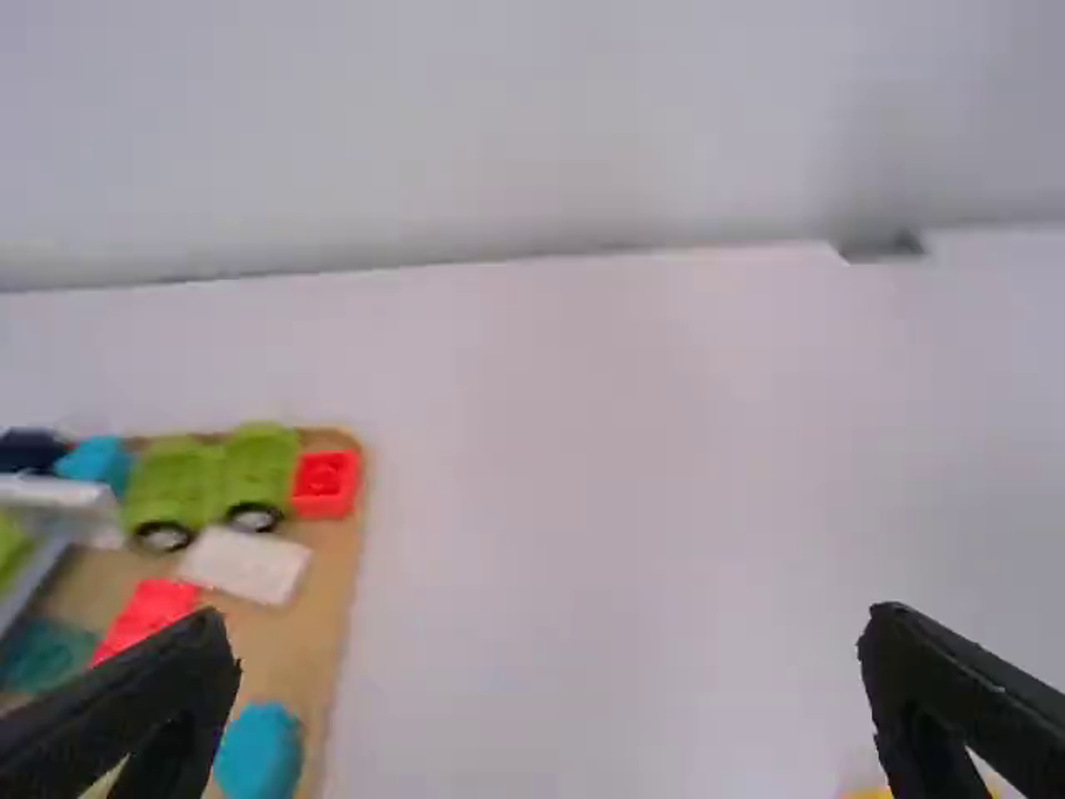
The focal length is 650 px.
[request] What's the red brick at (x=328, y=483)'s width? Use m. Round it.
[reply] 0.04 metres
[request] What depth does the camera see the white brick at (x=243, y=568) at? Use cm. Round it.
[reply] 34 centimetres
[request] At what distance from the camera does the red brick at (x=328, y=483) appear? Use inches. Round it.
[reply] 14 inches
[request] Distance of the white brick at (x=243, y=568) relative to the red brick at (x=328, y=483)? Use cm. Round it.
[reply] 6 centimetres
